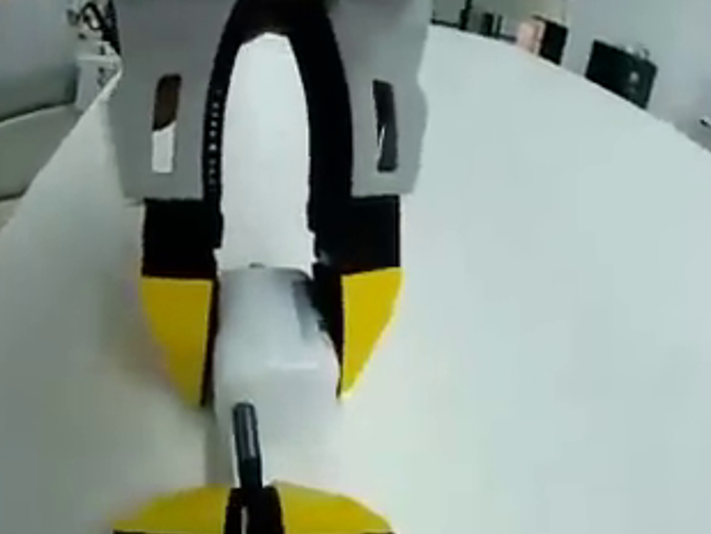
Which has the larger depth value, the surface at (x=316, y=473) or the surface at (x=440, y=235)?
surface at (x=440, y=235)

Which has the larger depth value, the surface at (x=488, y=148) or the surface at (x=463, y=208)?
surface at (x=488, y=148)

Which has the larger depth value, the surface at (x=447, y=90) or the surface at (x=594, y=275)?
surface at (x=447, y=90)

Can you measure the surface at (x=440, y=235) to the surface at (x=316, y=473) in millimetres? Digits only.
176

